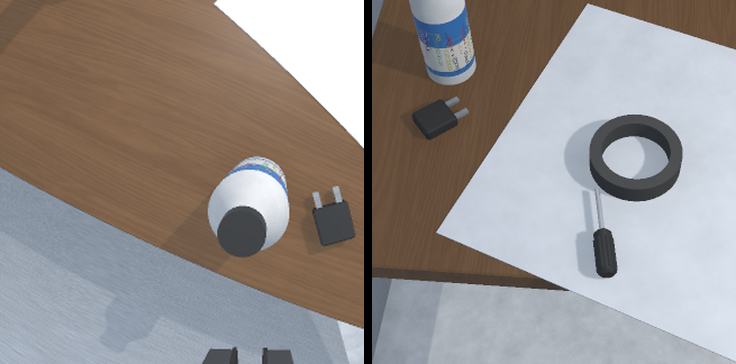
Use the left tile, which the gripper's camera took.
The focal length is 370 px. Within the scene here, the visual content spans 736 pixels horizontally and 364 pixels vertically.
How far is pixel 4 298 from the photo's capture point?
1.538ft

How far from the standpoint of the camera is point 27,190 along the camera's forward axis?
82.5 cm

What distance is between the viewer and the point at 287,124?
1.191ft

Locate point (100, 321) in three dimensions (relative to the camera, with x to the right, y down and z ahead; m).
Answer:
(-0.127, 0.197, 0.503)

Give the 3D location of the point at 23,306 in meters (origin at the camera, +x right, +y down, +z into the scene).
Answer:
(-0.231, 0.167, 0.470)

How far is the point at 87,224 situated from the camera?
78.3 cm

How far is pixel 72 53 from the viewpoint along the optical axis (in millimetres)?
413

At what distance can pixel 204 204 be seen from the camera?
1.312 ft

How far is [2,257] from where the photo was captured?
554mm

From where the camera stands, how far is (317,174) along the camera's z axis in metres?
0.363

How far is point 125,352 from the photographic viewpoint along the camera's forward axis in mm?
458
